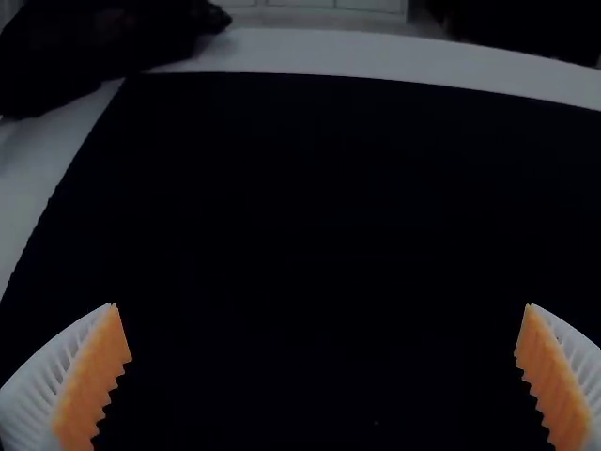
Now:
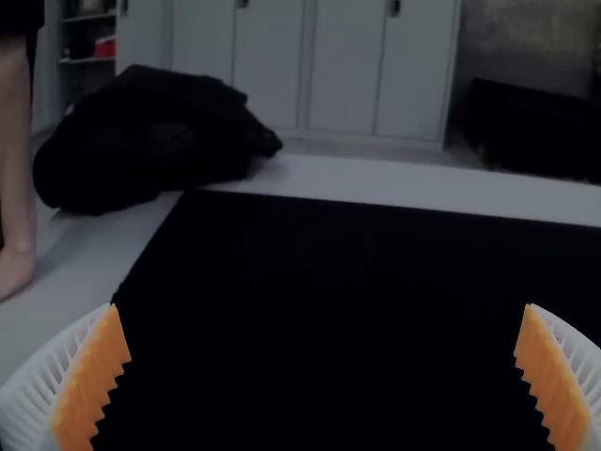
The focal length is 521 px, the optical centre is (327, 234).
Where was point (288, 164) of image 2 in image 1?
[238, 39]
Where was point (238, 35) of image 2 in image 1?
out of view
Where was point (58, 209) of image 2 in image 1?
[2, 116]
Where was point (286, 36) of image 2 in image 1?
out of view
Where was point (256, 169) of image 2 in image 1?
[203, 47]
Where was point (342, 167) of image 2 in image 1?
[295, 39]
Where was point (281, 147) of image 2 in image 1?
[229, 22]
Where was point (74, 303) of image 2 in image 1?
[12, 215]
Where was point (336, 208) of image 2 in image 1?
[287, 80]
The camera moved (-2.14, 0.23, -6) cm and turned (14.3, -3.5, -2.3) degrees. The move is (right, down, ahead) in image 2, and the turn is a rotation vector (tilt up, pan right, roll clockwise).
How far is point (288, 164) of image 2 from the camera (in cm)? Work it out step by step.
In image 1: (238, 39)
Lens distortion: too large to triangulate
Depth ~ 101.1 cm
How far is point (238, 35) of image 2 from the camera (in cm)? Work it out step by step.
In image 1: out of view, so can't triangulate
Depth ~ 322.6 cm
